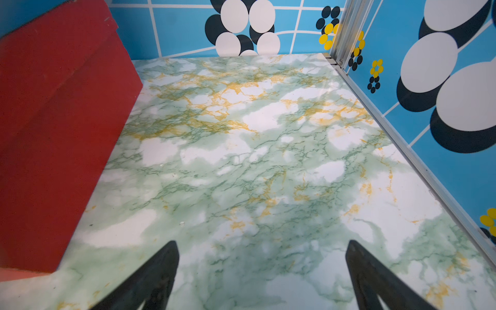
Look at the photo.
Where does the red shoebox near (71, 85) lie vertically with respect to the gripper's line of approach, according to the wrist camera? up: 6.8 cm
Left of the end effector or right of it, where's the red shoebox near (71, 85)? left
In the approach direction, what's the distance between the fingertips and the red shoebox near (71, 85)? 9.9 cm
